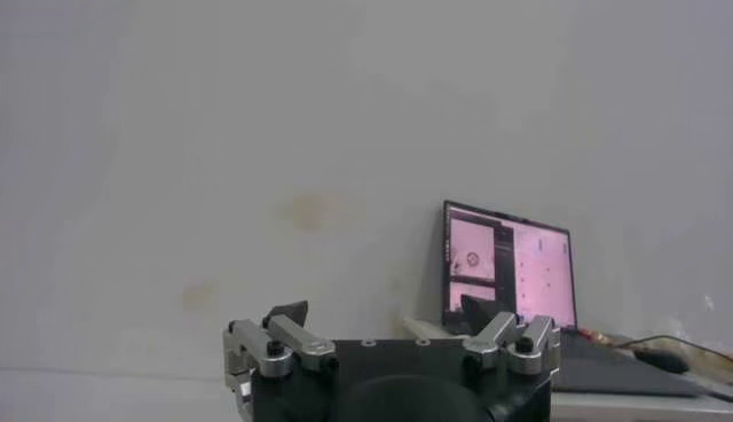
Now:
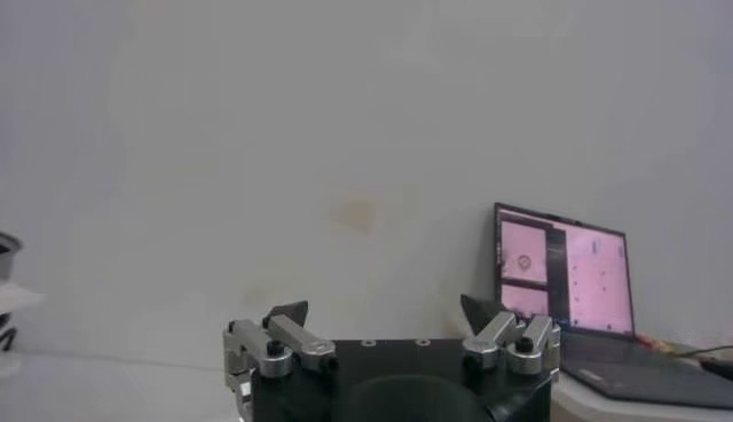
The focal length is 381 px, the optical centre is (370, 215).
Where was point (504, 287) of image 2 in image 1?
[453, 284]
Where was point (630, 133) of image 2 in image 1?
[574, 135]
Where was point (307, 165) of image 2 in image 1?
[252, 160]
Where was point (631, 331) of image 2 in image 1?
[574, 325]
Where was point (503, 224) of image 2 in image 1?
[452, 221]
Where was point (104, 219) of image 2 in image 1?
[21, 215]
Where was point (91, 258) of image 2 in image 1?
[3, 258]
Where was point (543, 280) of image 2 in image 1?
[491, 277]
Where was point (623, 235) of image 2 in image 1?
[567, 233]
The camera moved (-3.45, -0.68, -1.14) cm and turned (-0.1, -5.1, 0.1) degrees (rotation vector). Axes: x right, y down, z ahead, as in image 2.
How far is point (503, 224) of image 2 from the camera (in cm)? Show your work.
In image 1: (452, 221)
Lens distortion: small
With the camera's turn undone = (452, 221) rotated by (0.1, 5.1, -0.1) degrees = (488, 220)
Shift in x = 488 - 503 = -15 px
Pixels from centre = 488 - 370 = 118 px
Depth = (focal length * move right - pixels from centre * move ahead) / shift = (381 * (-3.45) - 118 * (-1.14)) / (-15) = (-1314.45 - (-134.52)) / (-15) = -1179.93 / (-15) = 78.7 cm
